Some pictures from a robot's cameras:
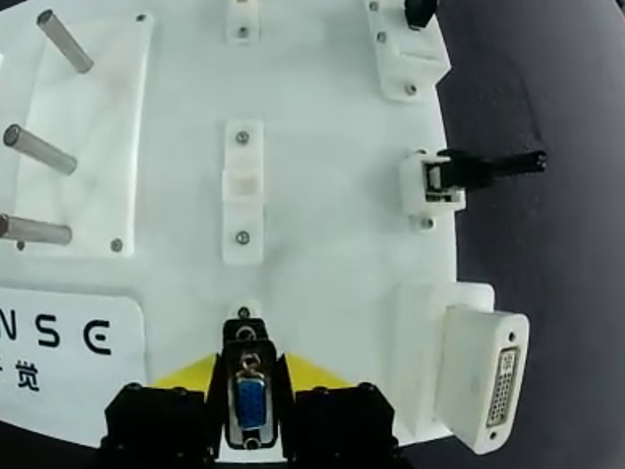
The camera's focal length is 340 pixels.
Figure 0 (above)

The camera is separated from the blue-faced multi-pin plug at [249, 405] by 90 millimetres.
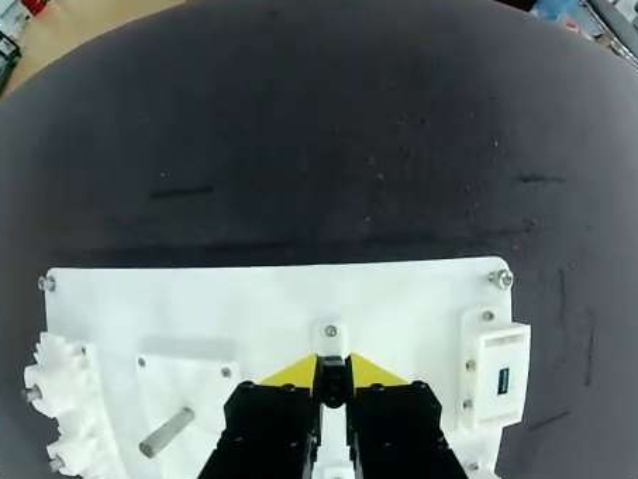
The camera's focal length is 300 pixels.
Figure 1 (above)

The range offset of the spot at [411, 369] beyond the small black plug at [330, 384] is 31 millimetres.
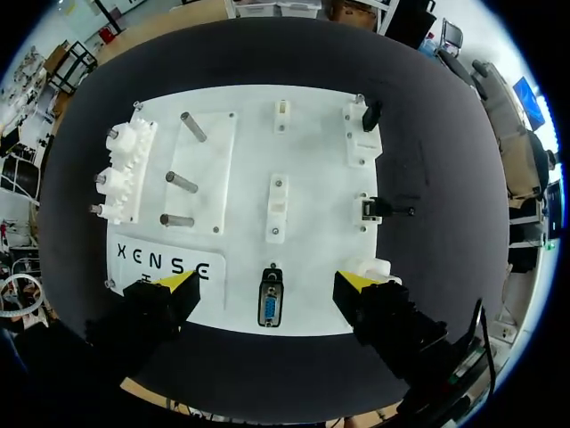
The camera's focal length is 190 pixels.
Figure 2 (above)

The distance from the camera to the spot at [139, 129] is 158 millimetres.
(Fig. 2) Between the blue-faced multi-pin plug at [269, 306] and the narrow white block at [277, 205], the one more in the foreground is the blue-faced multi-pin plug.
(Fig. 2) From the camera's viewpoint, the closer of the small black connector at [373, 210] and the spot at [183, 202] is the small black connector at [373, 210].
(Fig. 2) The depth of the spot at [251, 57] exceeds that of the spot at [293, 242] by 34 millimetres.
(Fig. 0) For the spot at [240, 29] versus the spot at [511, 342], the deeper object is the spot at [240, 29].
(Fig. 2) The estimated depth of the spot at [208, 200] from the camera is 158 millimetres.
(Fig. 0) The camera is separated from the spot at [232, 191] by 127 millimetres.
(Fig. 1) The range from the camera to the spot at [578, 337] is 128 millimetres.
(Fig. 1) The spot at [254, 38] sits 164 millimetres from the camera.
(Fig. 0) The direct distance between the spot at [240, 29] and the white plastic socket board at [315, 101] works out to 51 millimetres.
